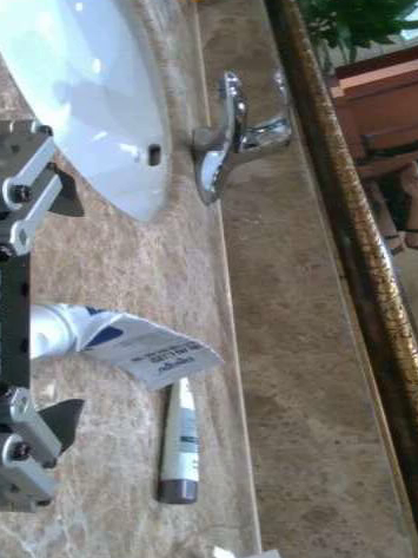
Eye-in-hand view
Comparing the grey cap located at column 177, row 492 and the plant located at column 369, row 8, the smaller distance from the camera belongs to the grey cap.
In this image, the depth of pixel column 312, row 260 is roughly 57.2cm.
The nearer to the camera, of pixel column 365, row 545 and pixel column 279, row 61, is pixel column 365, row 545.
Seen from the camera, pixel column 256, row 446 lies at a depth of 47.2cm.
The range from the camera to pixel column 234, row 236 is 62.5cm.
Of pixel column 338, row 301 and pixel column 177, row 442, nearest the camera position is pixel column 177, row 442.
